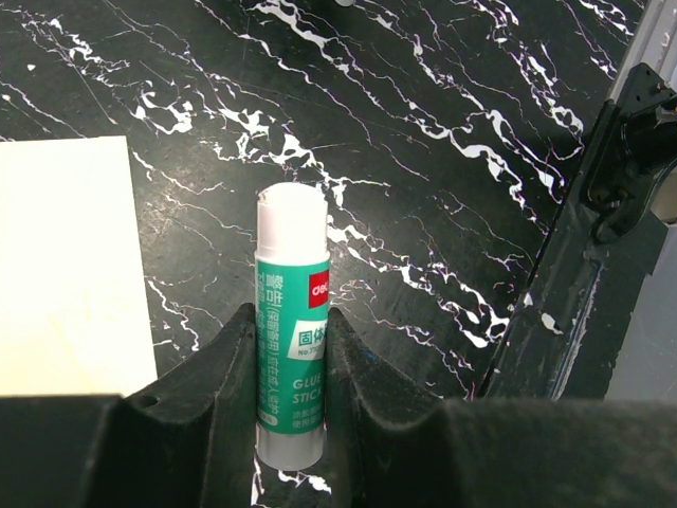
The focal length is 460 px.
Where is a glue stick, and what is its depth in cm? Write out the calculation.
Location: (292, 206)
Edges: (286, 470), (294, 183)
Apparent size = √((294 − 286)² + (470 − 183)²) = 287 px
Actual size ≈ 7.3 cm
Distance = focal length × actual size ÷ apparent size = 460 × 7.3 ÷ 287 = 11.7 cm
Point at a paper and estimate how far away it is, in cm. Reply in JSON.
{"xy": [47, 277], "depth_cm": 28.6}
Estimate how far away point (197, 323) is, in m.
0.31
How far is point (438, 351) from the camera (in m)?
0.37
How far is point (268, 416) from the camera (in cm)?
7.1
